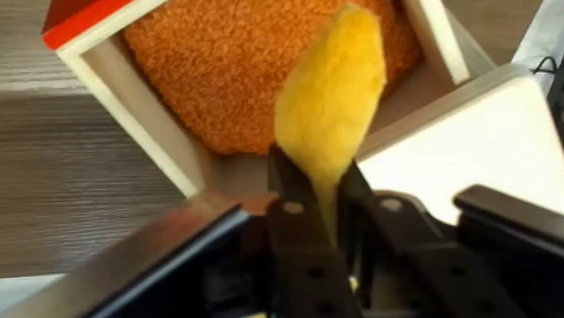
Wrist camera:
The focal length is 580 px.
**How far is the surface at (176, 257) from the surface at (475, 317)?**
2.0 inches.

**Where in the image can you see the orange fluffy cloth?**
(256, 32)

**Estimate how far the surface at (531, 253) lies from the surface at (504, 106) in the physical scene.**
3.8 inches.

